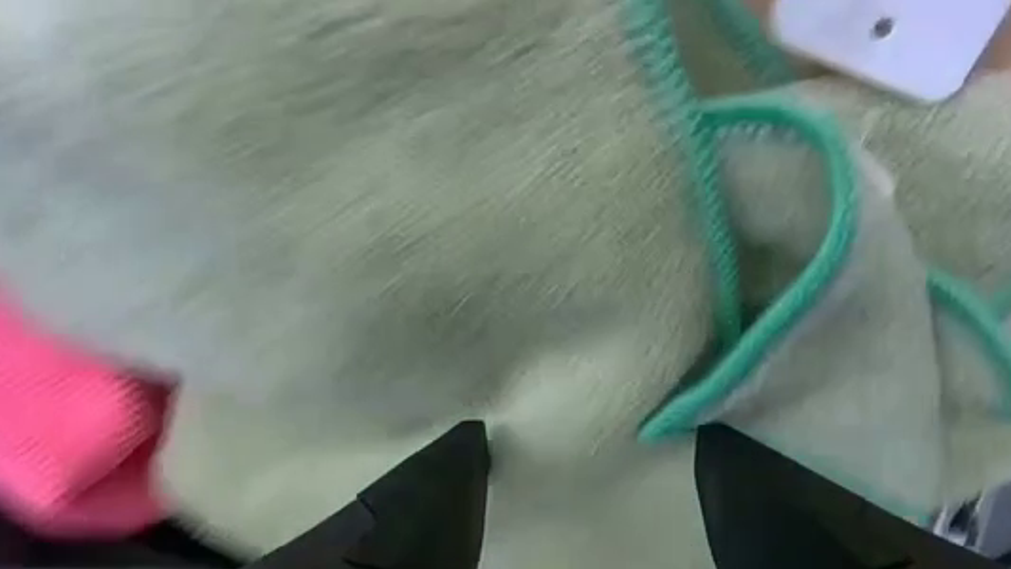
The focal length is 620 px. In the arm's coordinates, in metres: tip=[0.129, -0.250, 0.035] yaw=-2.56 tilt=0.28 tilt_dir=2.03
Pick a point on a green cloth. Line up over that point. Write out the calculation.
Green cloth: at (503, 228)
Going straight down, the gripper lands at: (599, 453)
Offset right in the image ≈ -0.017 m
Offset up in the image ≈ 0.038 m
Image right, in the arm's axes = (cos(yaw), sin(yaw)) = (cos(-2.56), sin(-2.56)) = (-0.836, -0.549)
Image up, in the arm's axes = (-sin(yaw), cos(yaw)) = (0.549, -0.836)
Move = offset right · image right + offset up · image up = -0.017 · (-0.836, -0.549) + 0.038 · (0.549, -0.836) = (0.035, -0.022) m
Goal = tip + move = (0.129, -0.250) + (0.035, -0.022) = (0.164, -0.272) m
Distance to move = √(0.035² + (-0.022)²) = 0.041 m
Lined up to begin with (within 0.02 m)? 0.041 ≥ 0.02, so no
